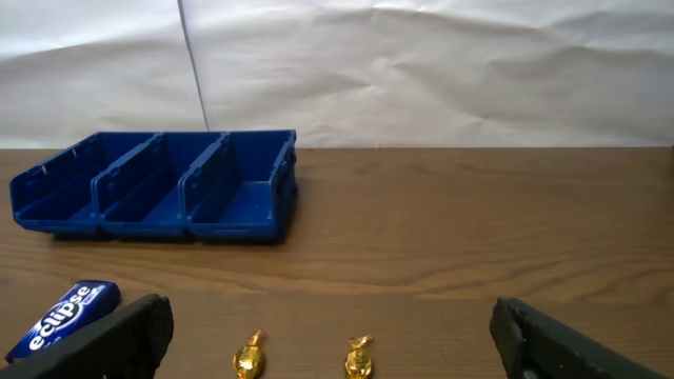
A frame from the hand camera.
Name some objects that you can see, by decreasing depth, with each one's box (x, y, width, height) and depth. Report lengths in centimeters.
1. blue plastic bin: [11, 131, 285, 109]; 48.9 cm
2. blue eclipse gum pack: [5, 280, 116, 83]; 29.3 cm
3. gold wrapped candy: [233, 330, 31, 49]; 25.8 cm

